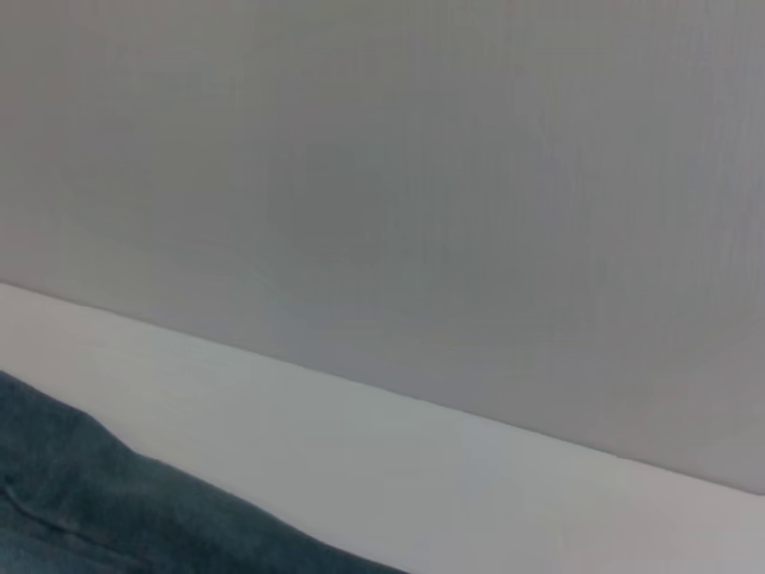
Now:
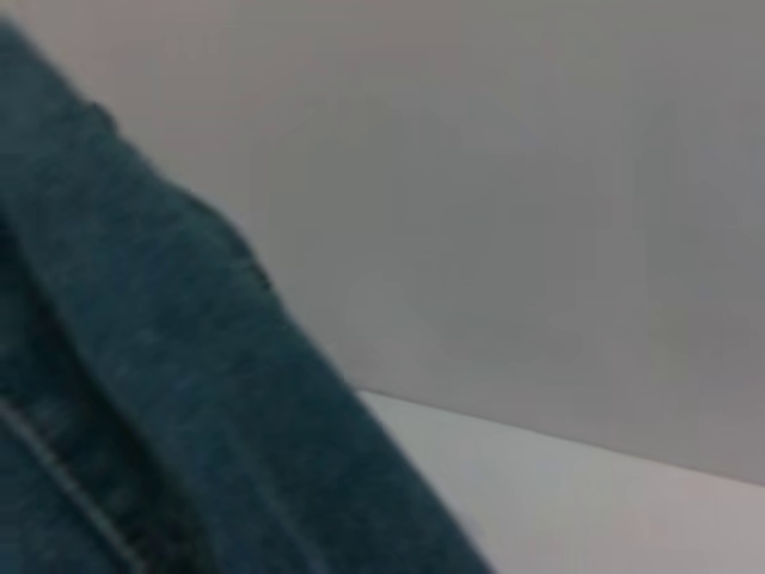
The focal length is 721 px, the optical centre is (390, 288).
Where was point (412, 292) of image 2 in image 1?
[73, 192]
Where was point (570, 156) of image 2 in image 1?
[198, 74]
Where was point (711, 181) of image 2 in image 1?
[303, 113]
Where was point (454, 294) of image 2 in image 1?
[110, 197]
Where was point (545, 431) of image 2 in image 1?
[193, 330]
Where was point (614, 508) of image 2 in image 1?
[224, 394]
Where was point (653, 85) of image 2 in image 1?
[257, 18]
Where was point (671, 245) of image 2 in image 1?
[278, 167]
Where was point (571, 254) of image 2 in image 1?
[204, 167]
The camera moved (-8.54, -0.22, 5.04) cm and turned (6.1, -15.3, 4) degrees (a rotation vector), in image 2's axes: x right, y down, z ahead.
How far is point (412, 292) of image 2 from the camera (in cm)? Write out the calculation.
In image 1: (73, 192)
Lens distortion: small
Without the rotation = (73, 192) rotated by (-6.1, 15.3, -4) degrees = (282, 288)
Disparity in x = 282 - 412 = -130 px
Pixels from centre = 282 - 390 = -108 px
Depth = (focal length × move right - pixels from centre × move ahead) / disparity = (721 × (-8.54) - (-108) × 5.04) / (-130) = (-6157.34 - (-544.32)) / (-130) = -5613.02 / (-130) = 43.2 cm
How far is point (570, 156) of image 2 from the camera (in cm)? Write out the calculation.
In image 1: (198, 74)
Lens distortion: small
Without the rotation = (198, 74) rotated by (-6.1, 15.3, -4) degrees = (386, 168)
Disparity in x = 386 - 570 = -184 px
Pixels from centre = 386 - 390 = -4 px
Depth = (focal length × move right - pixels from centre × move ahead) / disparity = (721 × (-8.54) - (-4) × 5.04) / (-184) = (-6157.34 - (-20.16)) / (-184) = -6137.18 / (-184) = 33.4 cm
